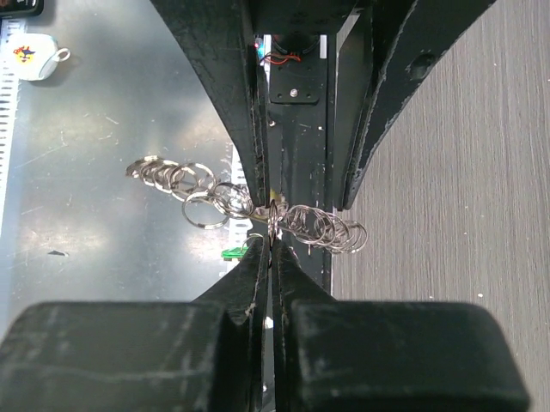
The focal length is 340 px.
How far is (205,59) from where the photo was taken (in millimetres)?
94

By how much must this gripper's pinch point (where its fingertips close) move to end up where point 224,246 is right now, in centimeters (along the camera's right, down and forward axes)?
(-6.7, 3.7, 30.4)

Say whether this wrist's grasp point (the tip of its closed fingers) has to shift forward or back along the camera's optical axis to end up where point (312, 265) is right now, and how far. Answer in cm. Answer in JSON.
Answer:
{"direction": "forward", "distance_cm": 29.3}

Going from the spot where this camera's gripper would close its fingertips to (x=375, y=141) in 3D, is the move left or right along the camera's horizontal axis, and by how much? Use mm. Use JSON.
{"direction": "right", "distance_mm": 39}

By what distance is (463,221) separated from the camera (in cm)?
43.6

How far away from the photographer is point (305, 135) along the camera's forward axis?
46.4cm

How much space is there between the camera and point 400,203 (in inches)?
17.47

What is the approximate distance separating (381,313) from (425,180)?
454 mm

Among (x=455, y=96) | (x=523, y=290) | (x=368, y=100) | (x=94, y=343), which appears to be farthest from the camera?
(x=455, y=96)

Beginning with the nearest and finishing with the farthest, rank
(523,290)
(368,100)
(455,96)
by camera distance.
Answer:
(368,100) → (523,290) → (455,96)

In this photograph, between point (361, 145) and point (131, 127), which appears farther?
point (131, 127)

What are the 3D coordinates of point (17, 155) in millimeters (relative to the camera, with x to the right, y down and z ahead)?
(-376, -73, 484)

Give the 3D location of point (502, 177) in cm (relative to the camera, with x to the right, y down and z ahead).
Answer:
(29.8, -3.7, 43.9)

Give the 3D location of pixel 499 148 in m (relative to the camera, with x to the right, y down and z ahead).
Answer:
(0.298, -0.076, 0.444)

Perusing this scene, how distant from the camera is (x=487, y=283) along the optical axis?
425mm

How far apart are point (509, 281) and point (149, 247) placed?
18.58 inches

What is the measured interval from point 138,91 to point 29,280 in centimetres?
30.7

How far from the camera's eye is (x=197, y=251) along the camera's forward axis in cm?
45.5

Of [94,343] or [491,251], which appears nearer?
[94,343]

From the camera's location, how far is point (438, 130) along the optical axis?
45.1 cm

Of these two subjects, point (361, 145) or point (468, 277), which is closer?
point (361, 145)

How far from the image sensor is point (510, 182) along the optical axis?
438mm

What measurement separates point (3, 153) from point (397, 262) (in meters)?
0.58

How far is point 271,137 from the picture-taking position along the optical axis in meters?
0.47

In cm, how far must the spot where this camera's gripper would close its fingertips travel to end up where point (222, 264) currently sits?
31.7

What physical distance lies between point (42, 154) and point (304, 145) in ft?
1.24

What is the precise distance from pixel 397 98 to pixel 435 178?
37.7 cm
